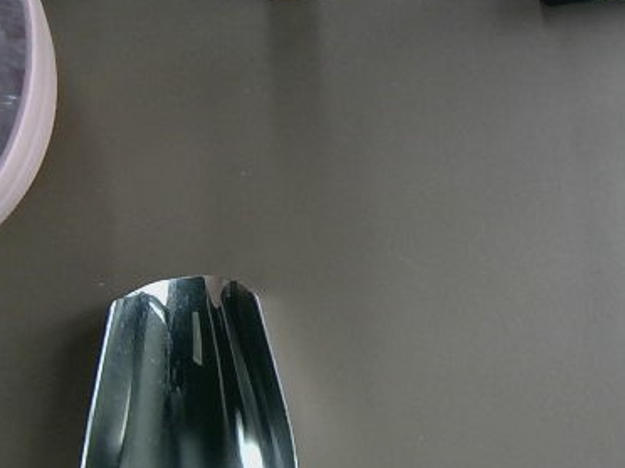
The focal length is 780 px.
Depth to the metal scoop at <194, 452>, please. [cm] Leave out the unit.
36.5
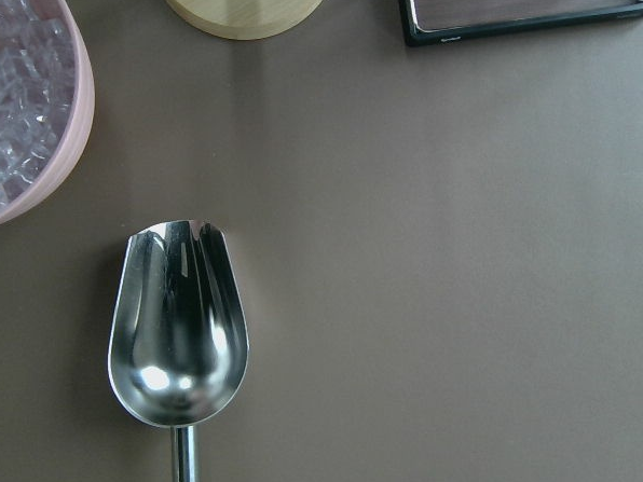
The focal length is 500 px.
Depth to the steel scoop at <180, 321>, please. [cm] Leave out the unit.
36.4
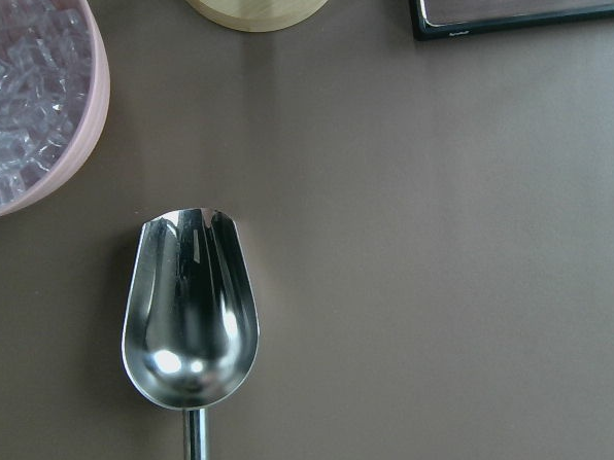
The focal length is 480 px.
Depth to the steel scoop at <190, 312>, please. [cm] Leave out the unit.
35.8
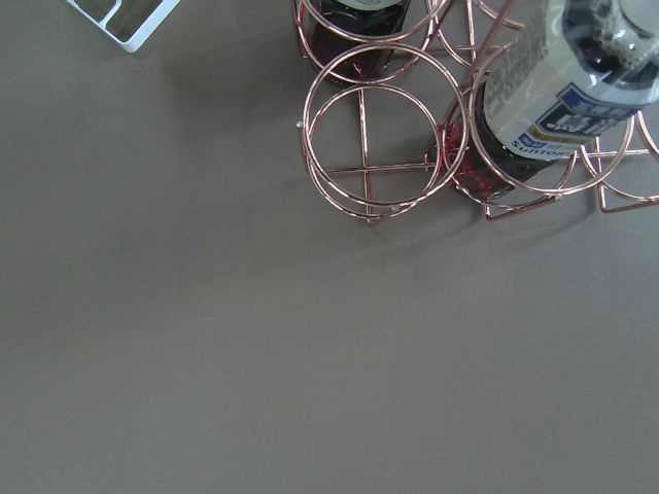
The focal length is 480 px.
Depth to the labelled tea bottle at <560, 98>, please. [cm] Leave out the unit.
20.3
